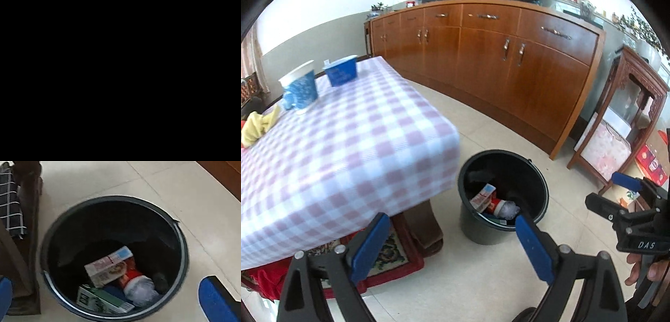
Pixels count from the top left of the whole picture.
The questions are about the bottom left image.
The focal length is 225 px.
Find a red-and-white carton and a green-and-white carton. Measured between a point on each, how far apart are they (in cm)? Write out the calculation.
Red-and-white carton: pixel (110, 265), depth ≈ 49.1 cm
Green-and-white carton: pixel (100, 300), depth ≈ 46.7 cm
Offset across the image ≈ 7.8 cm
Depth offset = 49.1 − 46.7 = 2.4 cm
Straight-line distance = √(offset across the image² + depth offset²) = √(7.8² + 2.4²) = 8.2 cm
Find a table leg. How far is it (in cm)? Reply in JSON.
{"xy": [20, 164], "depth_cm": 70.6}
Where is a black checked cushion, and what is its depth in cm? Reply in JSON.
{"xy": [0, 194], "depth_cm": 63.2}
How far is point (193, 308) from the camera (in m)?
0.50
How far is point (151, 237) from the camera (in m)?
0.46
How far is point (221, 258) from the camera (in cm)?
59.4
